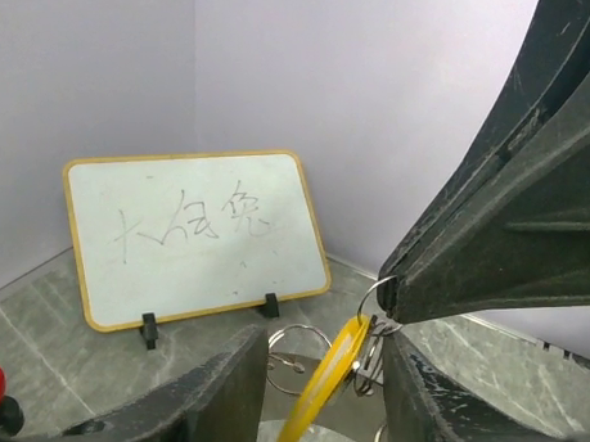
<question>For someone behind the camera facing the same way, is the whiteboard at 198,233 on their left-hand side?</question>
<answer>Yes.</answer>
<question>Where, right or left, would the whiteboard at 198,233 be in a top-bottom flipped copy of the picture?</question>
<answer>Left.</answer>
